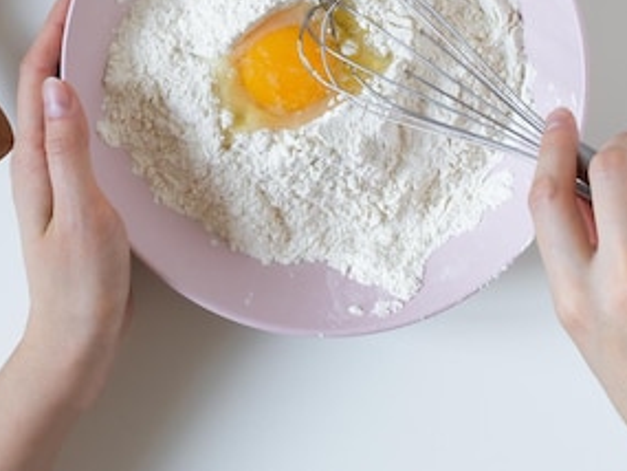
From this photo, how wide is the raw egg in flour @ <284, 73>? about 4.7 centimeters
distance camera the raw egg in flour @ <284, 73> about 81.4 centimeters
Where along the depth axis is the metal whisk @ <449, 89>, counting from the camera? about 82.3 centimeters
